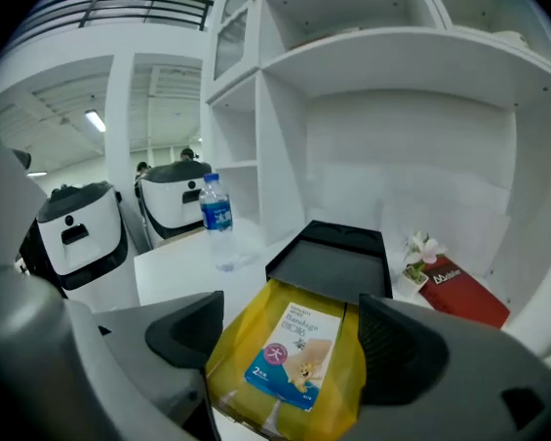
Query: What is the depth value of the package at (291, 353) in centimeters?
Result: 16 centimeters
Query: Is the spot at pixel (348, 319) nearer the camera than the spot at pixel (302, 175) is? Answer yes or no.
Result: yes
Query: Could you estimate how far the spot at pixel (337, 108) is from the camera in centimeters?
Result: 42 centimeters
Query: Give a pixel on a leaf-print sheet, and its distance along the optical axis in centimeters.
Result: no leaf-print sheet visible
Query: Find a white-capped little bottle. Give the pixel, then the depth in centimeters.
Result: not in this picture
